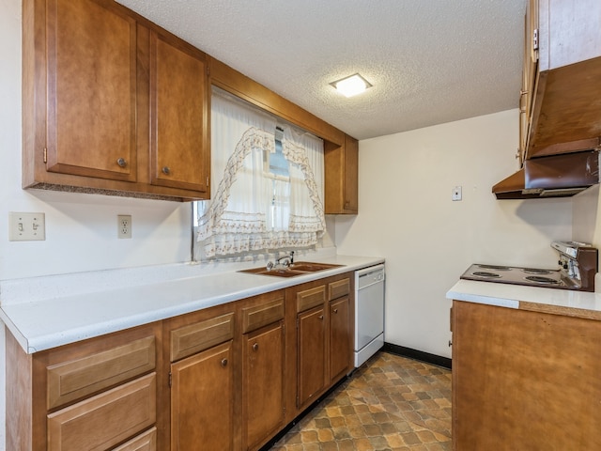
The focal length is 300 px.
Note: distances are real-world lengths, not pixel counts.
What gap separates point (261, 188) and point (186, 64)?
1031 millimetres

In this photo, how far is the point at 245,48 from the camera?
1.66 metres

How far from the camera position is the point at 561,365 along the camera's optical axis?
4.24 feet

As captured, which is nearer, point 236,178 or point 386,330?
point 236,178

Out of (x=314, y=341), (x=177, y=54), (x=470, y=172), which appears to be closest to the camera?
(x=177, y=54)

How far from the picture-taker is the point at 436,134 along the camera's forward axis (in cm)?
284

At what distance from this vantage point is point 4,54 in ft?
4.11

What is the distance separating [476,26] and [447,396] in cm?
243

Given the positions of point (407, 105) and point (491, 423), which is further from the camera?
point (407, 105)

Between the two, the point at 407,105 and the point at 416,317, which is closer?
the point at 407,105

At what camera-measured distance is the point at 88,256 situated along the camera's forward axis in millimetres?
1481

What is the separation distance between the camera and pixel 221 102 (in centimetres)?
207

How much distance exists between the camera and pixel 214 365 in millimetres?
1399

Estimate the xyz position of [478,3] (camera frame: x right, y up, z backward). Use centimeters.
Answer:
(78, 98, -132)

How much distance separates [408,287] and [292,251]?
1.22m

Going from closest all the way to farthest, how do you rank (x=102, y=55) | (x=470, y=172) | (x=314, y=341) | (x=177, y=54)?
(x=102, y=55), (x=177, y=54), (x=314, y=341), (x=470, y=172)

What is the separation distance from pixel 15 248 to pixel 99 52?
0.90 m

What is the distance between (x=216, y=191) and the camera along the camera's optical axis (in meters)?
2.04

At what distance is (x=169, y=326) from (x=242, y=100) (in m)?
1.48

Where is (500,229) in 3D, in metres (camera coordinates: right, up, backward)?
(1.69, -0.04, -2.52)

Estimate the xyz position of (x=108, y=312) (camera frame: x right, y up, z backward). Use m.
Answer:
(-0.73, -0.33, -1.13)

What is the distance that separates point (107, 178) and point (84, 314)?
56 cm

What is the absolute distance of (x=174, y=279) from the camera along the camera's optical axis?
5.95 feet
